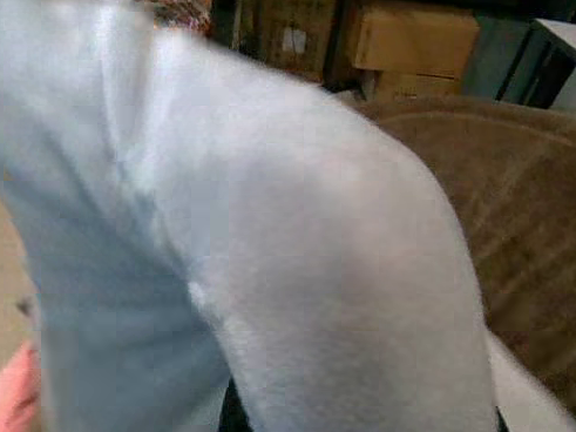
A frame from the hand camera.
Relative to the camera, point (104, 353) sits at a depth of 11.5 cm.
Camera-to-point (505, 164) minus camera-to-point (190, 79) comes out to 47.3 cm.
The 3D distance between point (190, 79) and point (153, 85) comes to 0.7 cm.
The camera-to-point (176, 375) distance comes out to 11.1 cm.
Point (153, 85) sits 8.5 cm from the camera.
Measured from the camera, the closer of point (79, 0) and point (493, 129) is point (79, 0).
